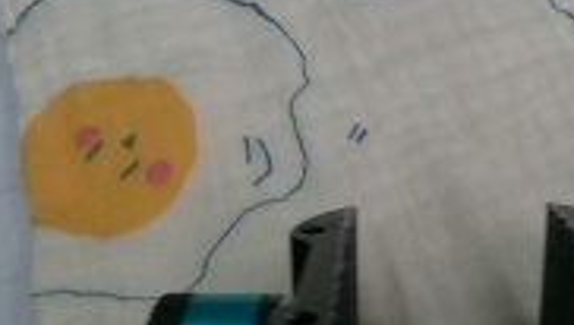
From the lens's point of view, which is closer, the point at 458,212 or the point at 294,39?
the point at 458,212

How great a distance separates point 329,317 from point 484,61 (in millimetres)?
82

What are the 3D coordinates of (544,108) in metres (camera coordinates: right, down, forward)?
(0.049, -0.010, 0.126)

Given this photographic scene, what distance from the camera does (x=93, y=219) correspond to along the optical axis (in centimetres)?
13.1

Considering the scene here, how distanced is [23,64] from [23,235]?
0.137 feet

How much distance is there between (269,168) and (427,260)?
3.5 cm

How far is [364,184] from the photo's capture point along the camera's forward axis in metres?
0.124

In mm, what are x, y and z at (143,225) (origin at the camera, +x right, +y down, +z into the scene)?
(-25, 12, 128)

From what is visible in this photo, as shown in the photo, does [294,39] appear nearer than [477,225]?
No

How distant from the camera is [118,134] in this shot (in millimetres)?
141

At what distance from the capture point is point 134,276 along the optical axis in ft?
0.404

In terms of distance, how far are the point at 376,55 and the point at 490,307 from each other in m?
0.058

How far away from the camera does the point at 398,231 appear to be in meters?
0.118

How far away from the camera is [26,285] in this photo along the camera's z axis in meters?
0.126

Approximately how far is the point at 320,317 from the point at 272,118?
71mm

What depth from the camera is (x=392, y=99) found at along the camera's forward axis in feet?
0.439

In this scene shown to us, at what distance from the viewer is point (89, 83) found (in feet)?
0.490

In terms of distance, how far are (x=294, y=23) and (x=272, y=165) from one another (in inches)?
1.38

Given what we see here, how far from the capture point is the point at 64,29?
0.523ft

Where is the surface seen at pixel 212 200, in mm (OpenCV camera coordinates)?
(-13, 7, 129)

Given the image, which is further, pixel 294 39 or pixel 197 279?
pixel 294 39
